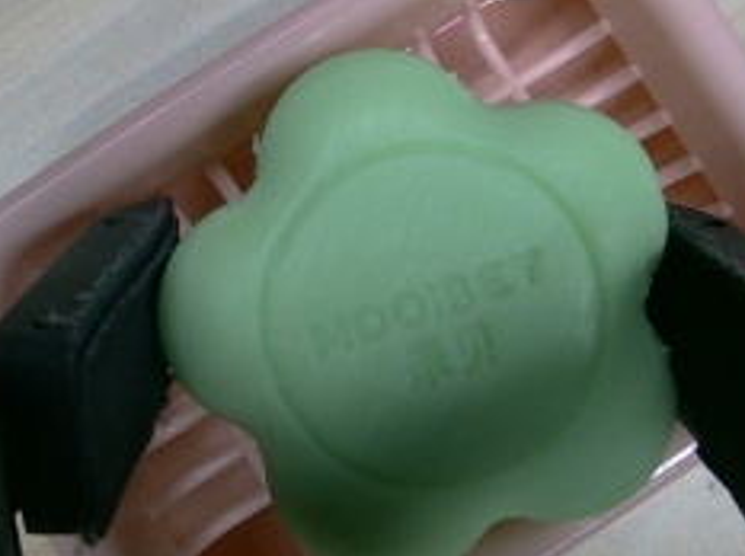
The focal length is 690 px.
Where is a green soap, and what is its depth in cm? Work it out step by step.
Pixel: (401, 311)
Endpoints: (164, 326), (643, 302)
Size in the image = √((643 - 164)² + (326 - 302)²) = 480 px
Real size ≈ 5.2 cm
Depth = focal length · real size / size in the image = 690 · 5.2 / 480 = 7.5 cm
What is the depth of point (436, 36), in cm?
11.9
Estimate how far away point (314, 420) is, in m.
0.071
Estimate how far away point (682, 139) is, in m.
0.111
